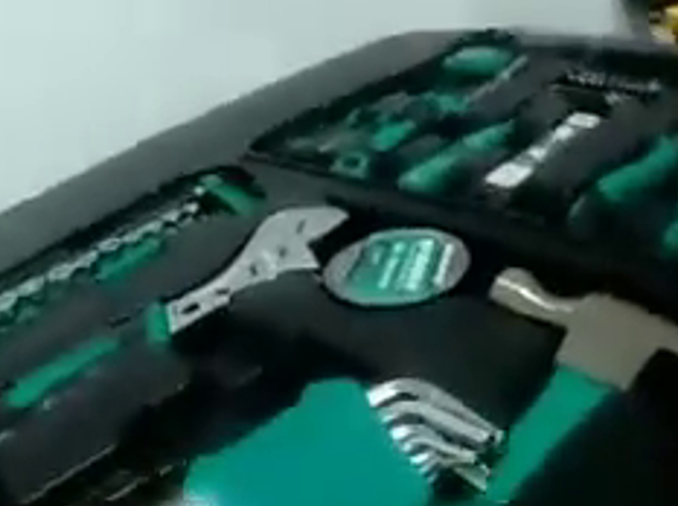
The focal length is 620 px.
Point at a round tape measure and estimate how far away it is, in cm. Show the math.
Location: (397, 266)
Edge pixels: (324, 267), (467, 267)
Size in the image = 467 - 324 = 143 px
True size: about 5.5 cm
Distance from the camera = focal length * true size / size in the image = 620 * 5.5 / 143 = 23.8 cm
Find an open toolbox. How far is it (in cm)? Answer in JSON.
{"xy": [74, 431], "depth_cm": 18.8}
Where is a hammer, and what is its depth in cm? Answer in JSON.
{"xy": [612, 350], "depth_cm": 16.3}
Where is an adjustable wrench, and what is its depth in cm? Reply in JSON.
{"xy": [272, 248], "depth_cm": 26.6}
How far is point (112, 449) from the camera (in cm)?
17.7
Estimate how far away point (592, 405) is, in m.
0.15
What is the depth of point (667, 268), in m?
0.19
